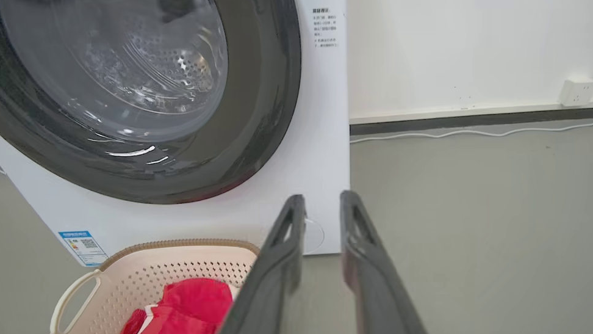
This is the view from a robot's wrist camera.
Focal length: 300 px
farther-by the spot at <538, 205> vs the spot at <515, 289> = 131 mm
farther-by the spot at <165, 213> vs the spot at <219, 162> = 140 mm
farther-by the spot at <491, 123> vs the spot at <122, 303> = 349 mm
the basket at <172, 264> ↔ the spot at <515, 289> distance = 626 mm
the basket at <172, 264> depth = 559 mm
